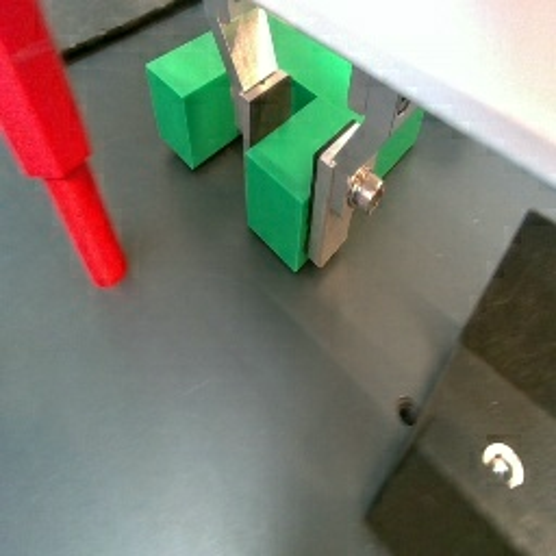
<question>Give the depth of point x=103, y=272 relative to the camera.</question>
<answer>Somewhere near 13.6 centimeters.</answer>
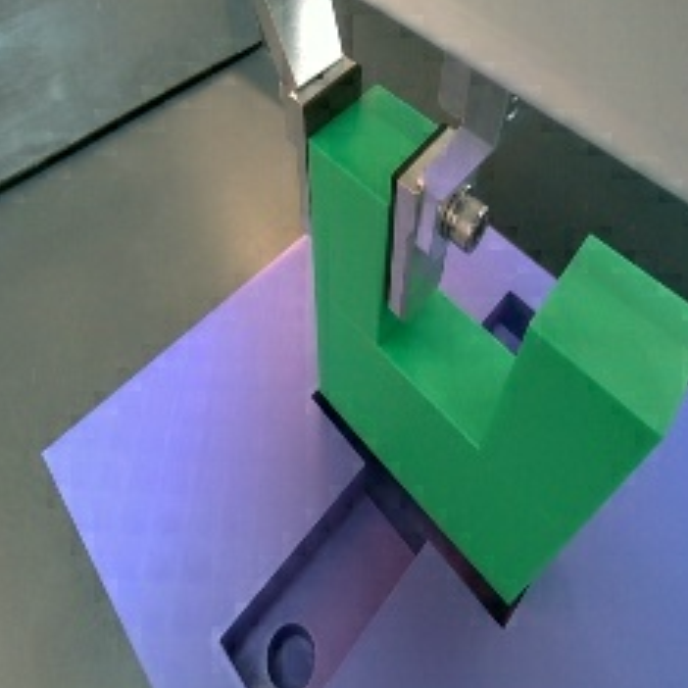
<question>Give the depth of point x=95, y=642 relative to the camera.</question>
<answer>Somewhere near 20.8 centimeters.</answer>
